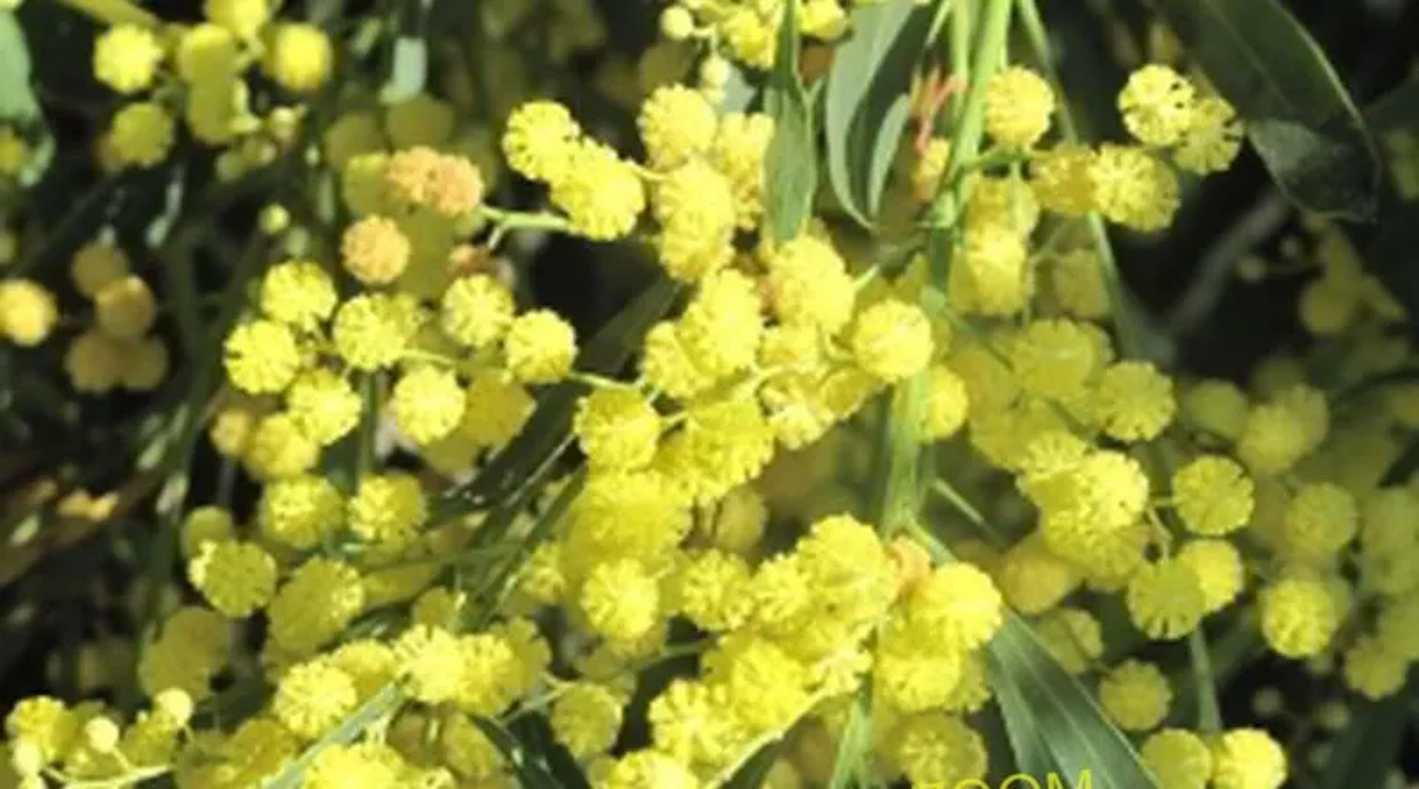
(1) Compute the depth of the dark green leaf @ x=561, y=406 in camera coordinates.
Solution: 46.8 cm.
